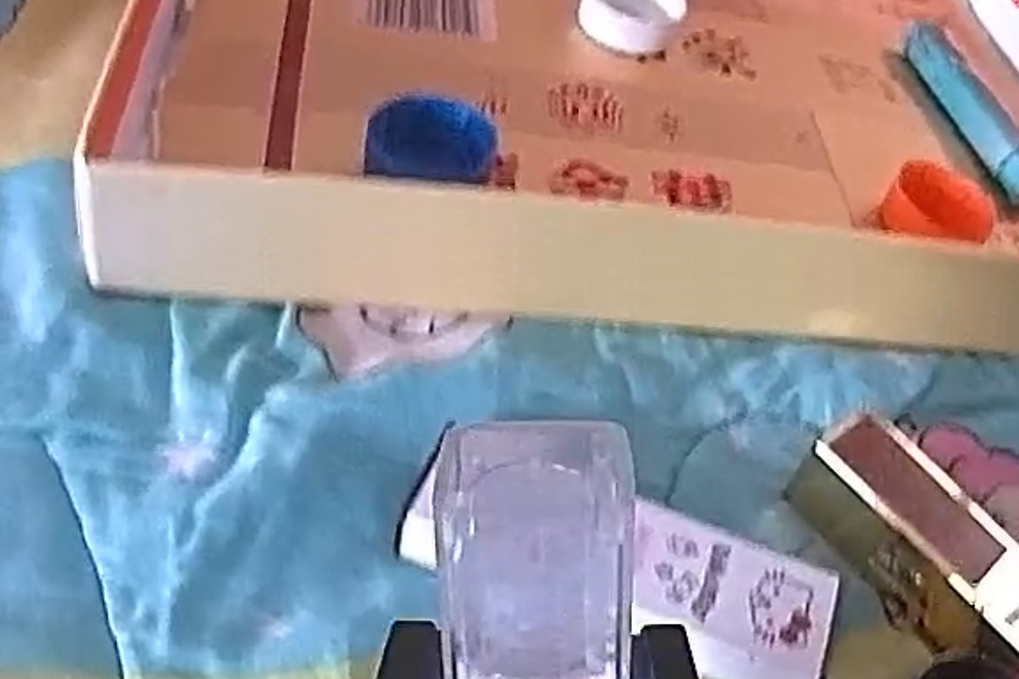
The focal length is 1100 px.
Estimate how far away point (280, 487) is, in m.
0.189
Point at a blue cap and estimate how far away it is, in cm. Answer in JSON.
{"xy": [423, 137], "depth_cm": 25.1}
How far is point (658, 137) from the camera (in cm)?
28.3
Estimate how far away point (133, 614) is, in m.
0.168
